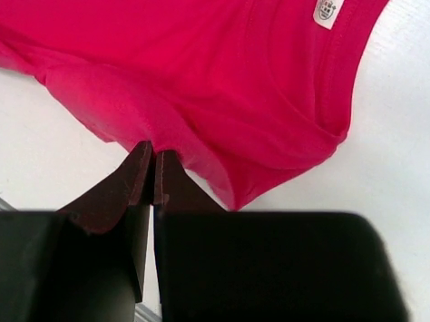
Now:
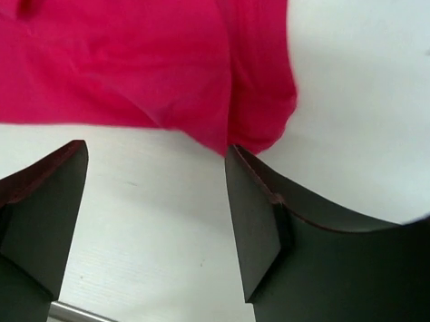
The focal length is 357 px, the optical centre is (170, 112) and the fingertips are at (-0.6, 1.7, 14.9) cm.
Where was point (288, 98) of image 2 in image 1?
[340, 132]
